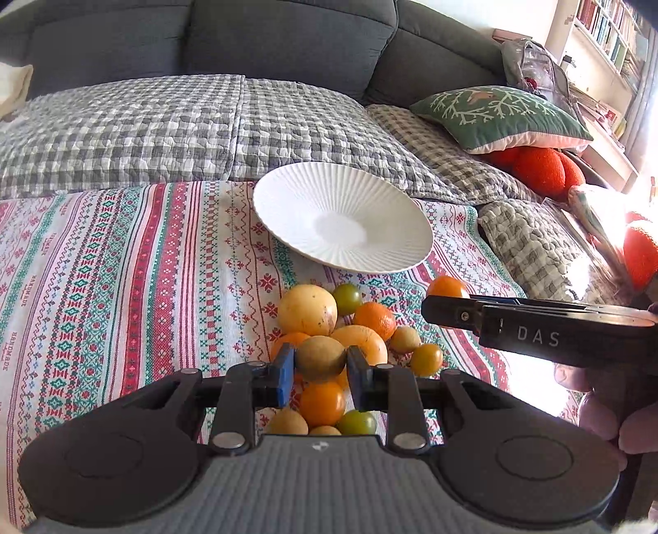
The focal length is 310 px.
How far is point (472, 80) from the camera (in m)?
0.767
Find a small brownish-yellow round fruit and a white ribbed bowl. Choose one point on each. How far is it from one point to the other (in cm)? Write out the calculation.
Small brownish-yellow round fruit: pixel (307, 308), depth ~ 23.9 cm
White ribbed bowl: pixel (334, 214), depth ~ 38.1 cm
Gap across the image ~ 11.0 cm
Depth gap = 38.1 - 23.9 = 14.2 cm
Straight-line distance = sqrt(gap across the image**2 + depth gap**2) = sqrt(11.0**2 + 14.2**2) = 18.0 cm
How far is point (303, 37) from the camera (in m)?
0.640
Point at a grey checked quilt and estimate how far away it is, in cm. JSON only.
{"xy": [218, 127], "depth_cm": 37.9}
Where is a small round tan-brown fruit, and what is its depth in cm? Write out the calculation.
Pixel: (320, 356)
Opposite edges: (320, 336), (320, 381)
Size in pixels = 381 - 336 = 45 px
Real size ~ 2.2 cm
Depth = focal length * real size / size in pixels = 310 * 2.2 / 45 = 15.2 cm
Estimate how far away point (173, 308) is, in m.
0.235
